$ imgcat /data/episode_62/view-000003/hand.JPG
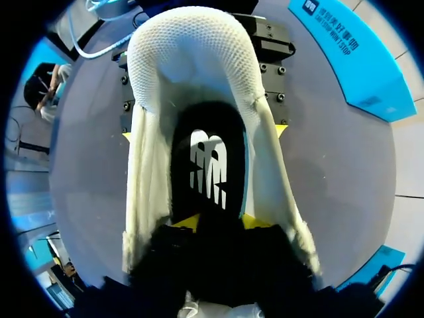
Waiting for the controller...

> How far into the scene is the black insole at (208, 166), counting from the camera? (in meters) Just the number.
0.109
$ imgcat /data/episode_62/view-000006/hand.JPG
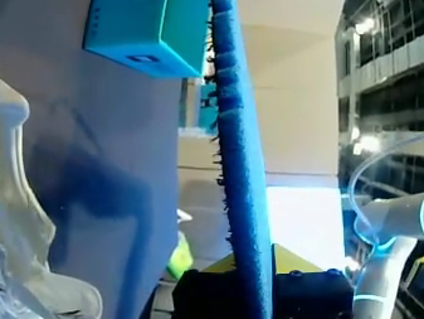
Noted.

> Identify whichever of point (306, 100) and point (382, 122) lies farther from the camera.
point (382, 122)
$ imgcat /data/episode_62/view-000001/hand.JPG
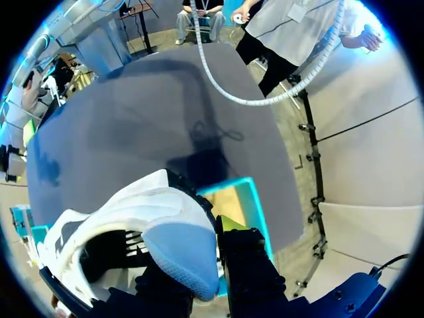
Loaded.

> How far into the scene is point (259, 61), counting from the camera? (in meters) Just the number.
1.449
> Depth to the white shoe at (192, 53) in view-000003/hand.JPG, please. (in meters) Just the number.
0.048
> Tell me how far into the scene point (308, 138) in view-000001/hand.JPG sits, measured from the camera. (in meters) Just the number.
1.394
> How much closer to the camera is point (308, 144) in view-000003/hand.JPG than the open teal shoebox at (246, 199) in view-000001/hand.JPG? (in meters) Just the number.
0.205
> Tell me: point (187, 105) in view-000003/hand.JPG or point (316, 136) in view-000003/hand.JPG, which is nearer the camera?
point (187, 105) in view-000003/hand.JPG
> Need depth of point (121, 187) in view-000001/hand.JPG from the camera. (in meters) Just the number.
0.396
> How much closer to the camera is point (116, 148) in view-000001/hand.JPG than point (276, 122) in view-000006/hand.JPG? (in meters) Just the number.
1.978
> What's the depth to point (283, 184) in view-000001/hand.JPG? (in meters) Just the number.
0.453
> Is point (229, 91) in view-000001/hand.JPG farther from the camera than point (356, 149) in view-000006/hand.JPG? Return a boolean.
False
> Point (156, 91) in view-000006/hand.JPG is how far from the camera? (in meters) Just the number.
0.761
